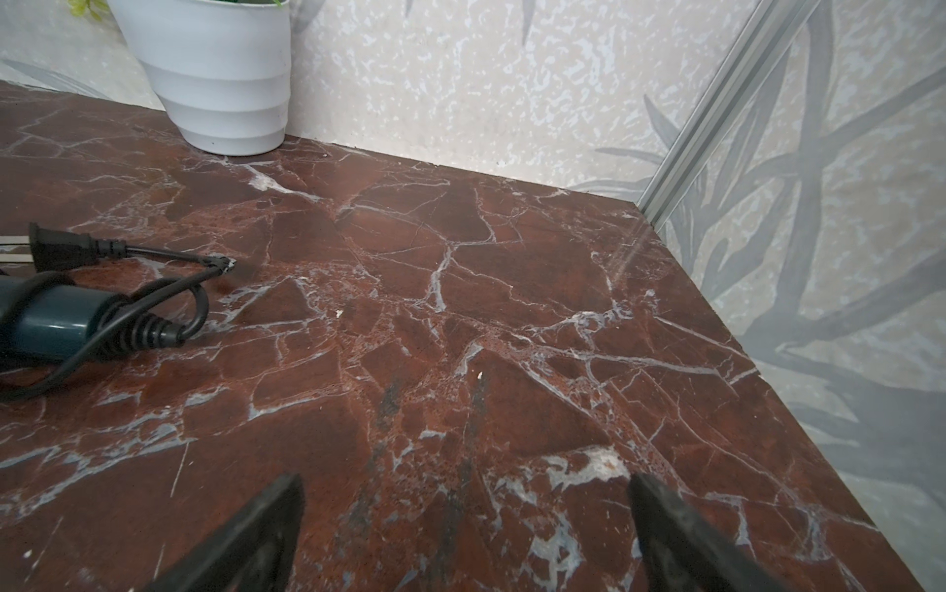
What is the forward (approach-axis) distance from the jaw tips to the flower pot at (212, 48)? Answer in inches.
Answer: I'd say 9.5 inches.
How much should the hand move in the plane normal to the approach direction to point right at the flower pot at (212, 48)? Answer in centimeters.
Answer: It's 19.3 centimeters left and 13.4 centimeters up in the gripper's frame.
